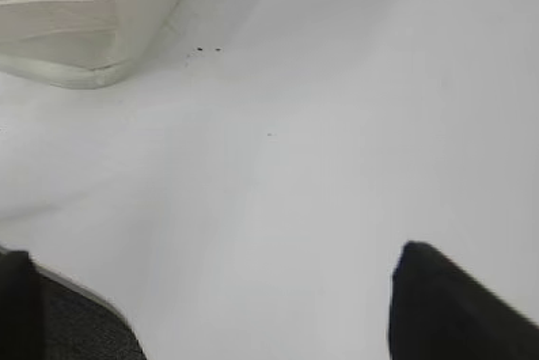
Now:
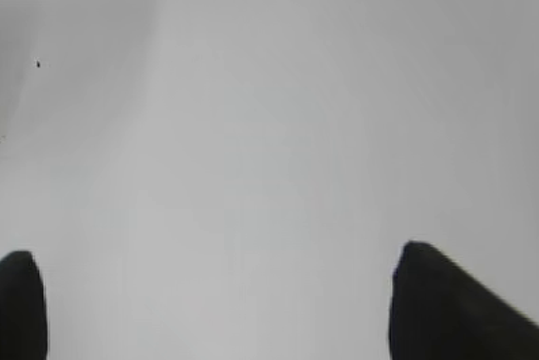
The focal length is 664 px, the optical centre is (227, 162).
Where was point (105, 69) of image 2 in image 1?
[343, 9]
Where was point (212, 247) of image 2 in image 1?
[394, 229]
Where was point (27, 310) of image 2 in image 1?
on the gripper
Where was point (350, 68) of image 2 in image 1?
out of view
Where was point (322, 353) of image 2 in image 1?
out of view
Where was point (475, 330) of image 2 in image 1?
on the gripper
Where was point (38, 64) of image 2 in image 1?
out of view
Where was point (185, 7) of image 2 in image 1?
out of view
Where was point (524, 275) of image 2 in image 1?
out of view
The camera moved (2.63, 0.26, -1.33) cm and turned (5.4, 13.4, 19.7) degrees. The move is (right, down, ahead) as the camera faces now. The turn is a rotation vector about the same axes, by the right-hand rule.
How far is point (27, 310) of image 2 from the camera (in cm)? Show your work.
Match in image 1: it moves with the camera, so can't triangulate
Estimated depth ≈ 10.8 cm
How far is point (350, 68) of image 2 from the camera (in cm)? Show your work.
Match in image 1: out of view, so can't triangulate
Estimated depth ≈ 45.6 cm
